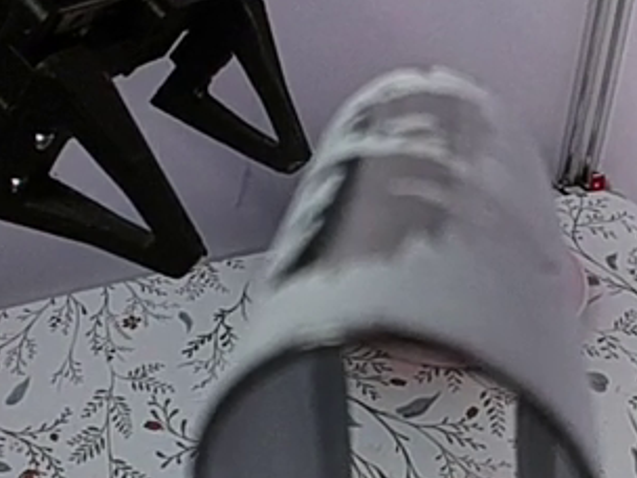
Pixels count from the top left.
How far into the scene is pixel (418, 470), counting from the camera?

About 0.372 metres.

Is pixel (82, 386) less than 0.3 metres from the camera? (yes/no)

No.

Identify the one closer to the camera: pixel (537, 57) or pixel (269, 40).

Pixel (269, 40).

